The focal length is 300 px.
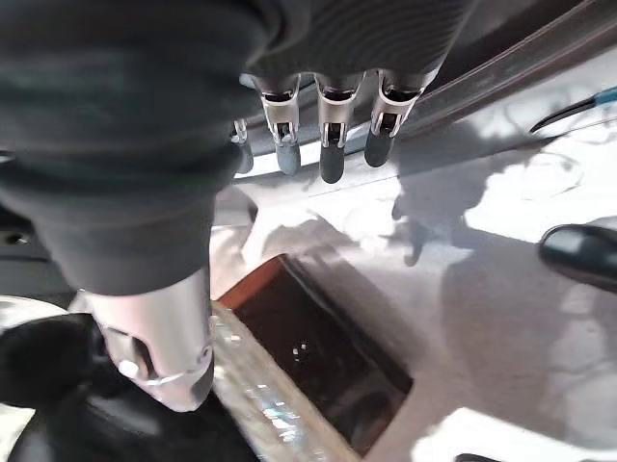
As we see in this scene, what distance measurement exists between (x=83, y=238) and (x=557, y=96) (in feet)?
1.084

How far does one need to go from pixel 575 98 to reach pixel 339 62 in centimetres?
28.2

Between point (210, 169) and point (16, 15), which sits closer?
point (16, 15)

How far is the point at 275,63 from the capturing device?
0.247 ft

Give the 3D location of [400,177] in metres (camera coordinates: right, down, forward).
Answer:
(0.184, -0.118, 0.527)

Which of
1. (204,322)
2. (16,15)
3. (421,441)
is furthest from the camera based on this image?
(421,441)

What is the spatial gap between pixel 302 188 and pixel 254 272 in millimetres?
205

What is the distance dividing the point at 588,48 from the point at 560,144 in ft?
0.913

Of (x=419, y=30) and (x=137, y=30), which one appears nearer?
(x=137, y=30)

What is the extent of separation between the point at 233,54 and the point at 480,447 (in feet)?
1.997

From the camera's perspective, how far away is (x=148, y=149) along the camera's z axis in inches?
2.02

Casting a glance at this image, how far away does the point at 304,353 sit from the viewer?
0.501 metres

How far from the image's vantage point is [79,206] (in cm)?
5.3

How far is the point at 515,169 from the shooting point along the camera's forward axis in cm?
43.3

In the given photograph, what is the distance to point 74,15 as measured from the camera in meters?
0.037

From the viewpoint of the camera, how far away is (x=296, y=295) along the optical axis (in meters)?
0.569

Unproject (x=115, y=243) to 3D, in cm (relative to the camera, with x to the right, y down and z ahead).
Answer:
(-3.6, 0.0, 6.1)

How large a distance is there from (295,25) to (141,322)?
0.074 metres

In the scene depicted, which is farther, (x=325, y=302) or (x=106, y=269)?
(x=325, y=302)

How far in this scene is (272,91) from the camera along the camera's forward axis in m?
0.130

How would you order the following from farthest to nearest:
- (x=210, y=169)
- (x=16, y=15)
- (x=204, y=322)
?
1. (x=204, y=322)
2. (x=210, y=169)
3. (x=16, y=15)

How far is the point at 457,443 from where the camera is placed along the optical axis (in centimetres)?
48.2

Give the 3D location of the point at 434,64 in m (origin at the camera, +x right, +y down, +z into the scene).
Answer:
(0.038, -0.049, 0.083)
